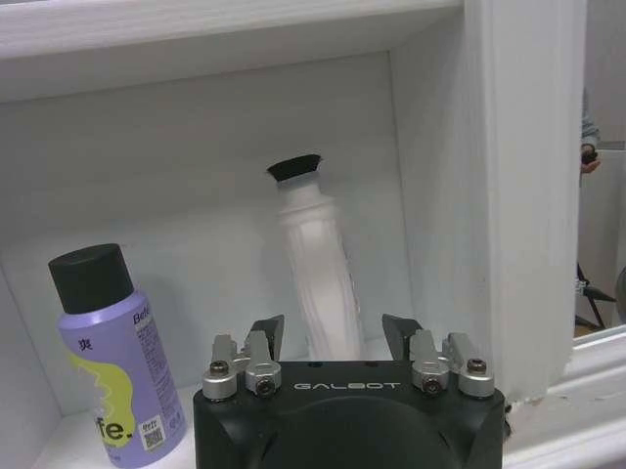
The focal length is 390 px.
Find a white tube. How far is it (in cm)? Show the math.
Position in the image: (318, 275)
Opposite edges: (291, 266), (345, 254)
Apparent span = √((345 − 291)² + (266 − 254)²) = 55 px
Real span ≈ 3.2 cm
Distance from the camera = focal length × real span ÷ apparent span = 390 × 3.2 ÷ 55 = 22.7 cm
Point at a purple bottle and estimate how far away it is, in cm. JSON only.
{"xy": [112, 366], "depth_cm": 19.8}
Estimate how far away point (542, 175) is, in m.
0.17
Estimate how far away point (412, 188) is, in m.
0.26
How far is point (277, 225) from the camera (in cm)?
27.2
